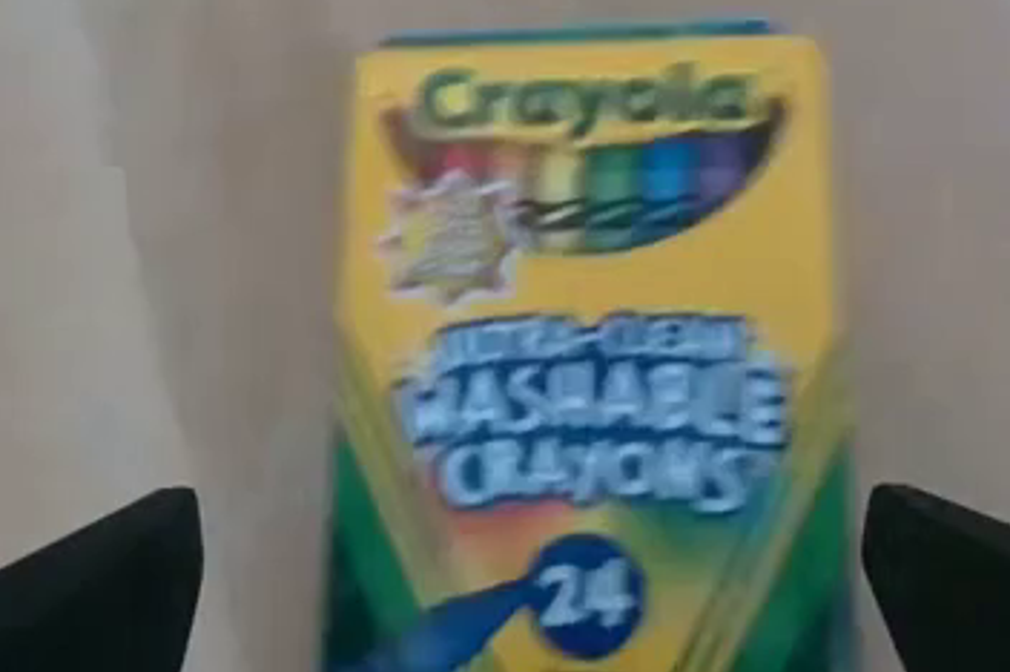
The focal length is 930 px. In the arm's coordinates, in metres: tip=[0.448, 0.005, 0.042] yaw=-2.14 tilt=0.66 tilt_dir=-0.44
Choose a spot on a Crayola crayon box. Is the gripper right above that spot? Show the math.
Crayola crayon box: at (592, 446)
Spot straight below the gripper: (542, 547)
Error right in the picture ≈ 0.007 m
Error up in the picture ≈ 0.014 m
Picture right, in the arm's axes = (cos(yaw), sin(yaw)) = (cos(-2.14), sin(-2.14)) = (-0.539, -0.842)
Picture up, in the arm's axes = (-sin(yaw), cos(yaw)) = (0.842, -0.539)
Move = error right · picture right + error up · picture up = 0.007 · (-0.539, -0.842) + 0.014 · (0.842, -0.539) = (0.008, -0.013) m
Target = tip + move = (0.448, 0.005) + (0.008, -0.013) = (0.456, -0.008) m
Length of the move = √(0.008² + (-0.013)²) = 0.015 m
Lined up (within 0.02 m)? 0.015 < 0.02, so yes
